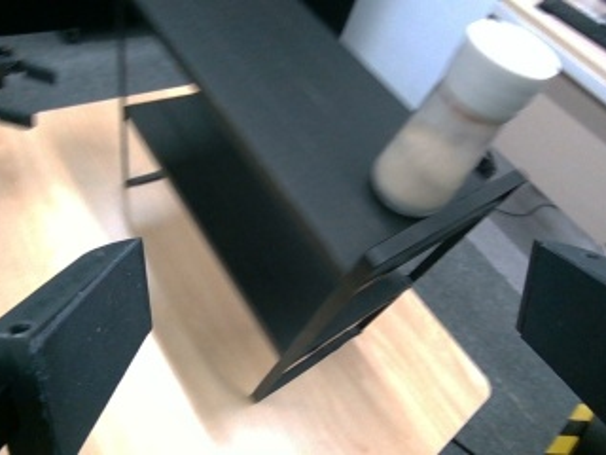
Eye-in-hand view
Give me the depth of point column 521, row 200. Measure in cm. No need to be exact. Maybe 230 centimetres.
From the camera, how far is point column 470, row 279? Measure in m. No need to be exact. 1.82 metres.
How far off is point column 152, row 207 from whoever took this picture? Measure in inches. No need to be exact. Estimated at 27 inches.
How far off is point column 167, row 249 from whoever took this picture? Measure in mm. Maybe 662 millimetres.
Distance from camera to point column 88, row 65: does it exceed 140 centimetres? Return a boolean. True
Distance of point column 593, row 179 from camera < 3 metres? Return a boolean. True
